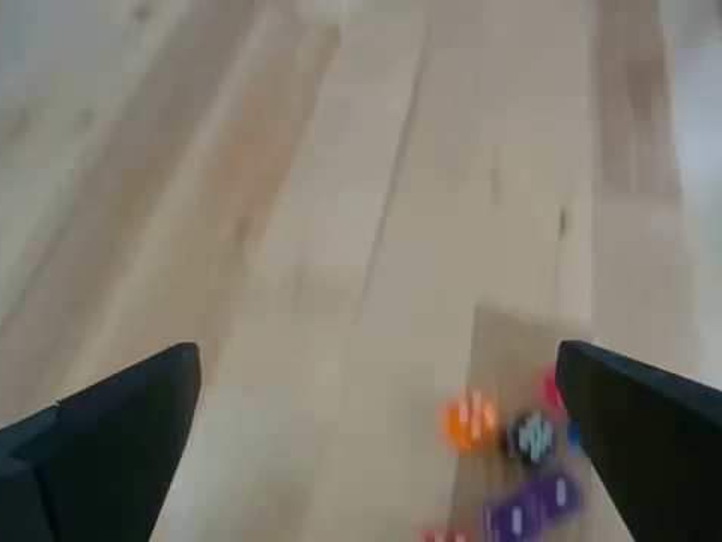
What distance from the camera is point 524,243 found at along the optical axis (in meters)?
0.21

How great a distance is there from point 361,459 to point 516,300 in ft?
0.28

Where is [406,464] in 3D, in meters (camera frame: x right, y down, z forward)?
(0.015, 0.064, 0.160)

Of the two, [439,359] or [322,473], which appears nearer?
[322,473]

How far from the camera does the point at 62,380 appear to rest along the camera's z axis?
6.26 inches

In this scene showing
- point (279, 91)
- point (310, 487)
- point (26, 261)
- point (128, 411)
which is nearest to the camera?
point (128, 411)

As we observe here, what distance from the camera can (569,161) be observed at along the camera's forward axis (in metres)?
0.23

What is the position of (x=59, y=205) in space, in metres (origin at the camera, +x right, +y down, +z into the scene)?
(-0.121, -0.026, 0.190)

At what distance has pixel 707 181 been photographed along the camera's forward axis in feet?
0.78

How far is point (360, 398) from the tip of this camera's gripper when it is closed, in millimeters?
64

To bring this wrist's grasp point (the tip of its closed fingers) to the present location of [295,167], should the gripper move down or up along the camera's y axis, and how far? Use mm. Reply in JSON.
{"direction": "up", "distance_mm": 65}

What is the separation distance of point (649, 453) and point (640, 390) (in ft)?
0.03

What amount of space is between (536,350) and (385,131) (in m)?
0.12

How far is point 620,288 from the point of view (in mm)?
203

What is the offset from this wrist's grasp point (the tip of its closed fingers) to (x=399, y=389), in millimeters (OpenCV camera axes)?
(8, 22, 62)

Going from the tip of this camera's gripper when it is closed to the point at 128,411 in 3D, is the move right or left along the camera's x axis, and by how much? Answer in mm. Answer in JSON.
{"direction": "left", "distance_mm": 42}

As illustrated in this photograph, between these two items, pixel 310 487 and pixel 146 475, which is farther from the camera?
pixel 310 487

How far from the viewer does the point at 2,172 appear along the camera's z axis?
194 mm

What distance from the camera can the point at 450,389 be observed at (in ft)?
0.57

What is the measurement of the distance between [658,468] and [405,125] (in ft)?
0.60

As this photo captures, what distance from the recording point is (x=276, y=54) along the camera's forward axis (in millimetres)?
245

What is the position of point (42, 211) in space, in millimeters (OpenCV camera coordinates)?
(-127, -24, 188)

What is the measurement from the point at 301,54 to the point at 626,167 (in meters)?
0.17

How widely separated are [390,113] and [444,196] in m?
0.05

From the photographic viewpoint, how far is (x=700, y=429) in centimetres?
7.3

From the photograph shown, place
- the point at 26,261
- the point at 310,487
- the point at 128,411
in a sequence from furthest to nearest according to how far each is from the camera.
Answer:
the point at 26,261
the point at 310,487
the point at 128,411
